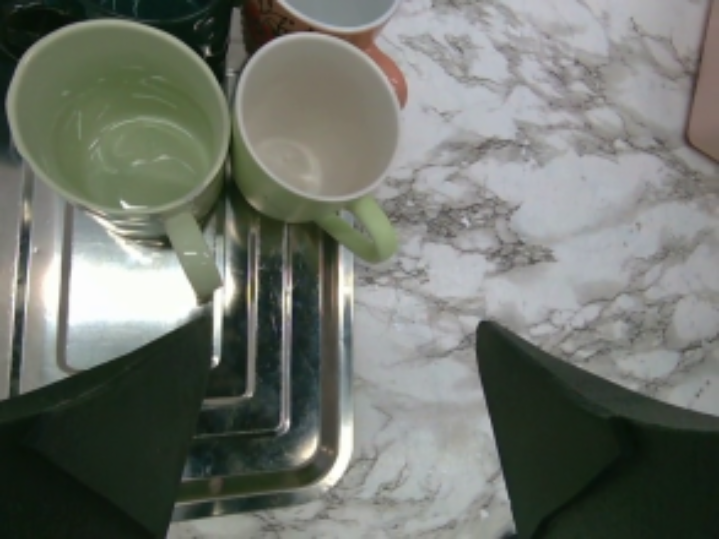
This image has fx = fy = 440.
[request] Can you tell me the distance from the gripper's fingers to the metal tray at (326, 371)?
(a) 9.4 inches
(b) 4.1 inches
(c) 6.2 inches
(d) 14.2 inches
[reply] (c) 6.2 inches
